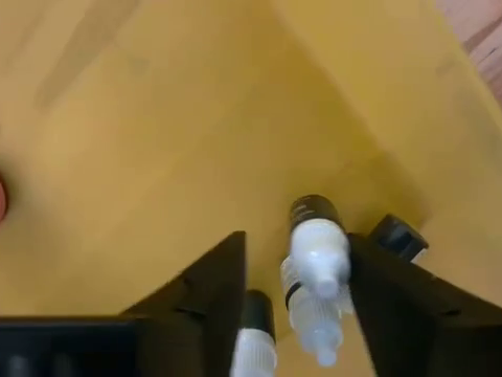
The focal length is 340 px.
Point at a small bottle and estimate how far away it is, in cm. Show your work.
Position in the image: (318, 240)
Opposite edges: (289, 247), (348, 245)
Size in the image = sqrt((348 - 289)**2 + (247 - 245)**2) = 59 px
Real size ~ 1.7 cm
Depth = focal length * real size / size in the image = 340 * 1.7 / 59 = 9.8 cm
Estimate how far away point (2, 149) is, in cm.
12.1
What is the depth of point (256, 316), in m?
0.13
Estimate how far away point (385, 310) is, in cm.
7.9
